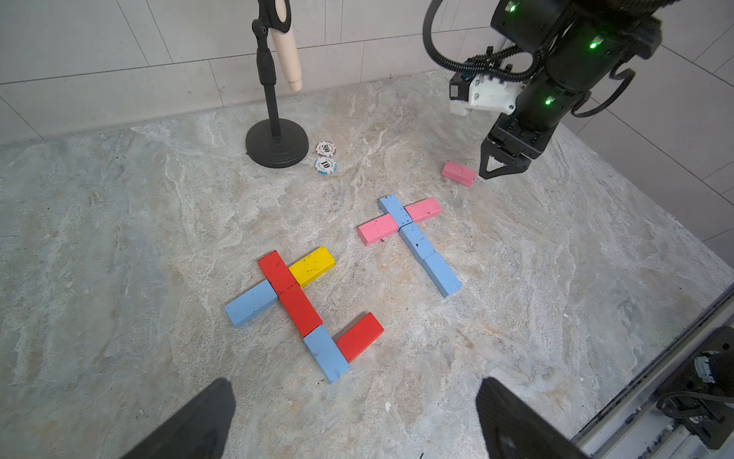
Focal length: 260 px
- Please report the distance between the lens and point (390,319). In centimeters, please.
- 35.4 centimeters.
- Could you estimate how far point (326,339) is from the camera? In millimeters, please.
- 318 millimeters, roughly.
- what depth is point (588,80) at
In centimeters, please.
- Roughly 28.0 centimeters.
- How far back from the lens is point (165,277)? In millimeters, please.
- Somewhere near 347 millimeters.
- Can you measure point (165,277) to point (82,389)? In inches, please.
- Around 5.2 inches, point to point.
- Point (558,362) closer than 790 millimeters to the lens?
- Yes
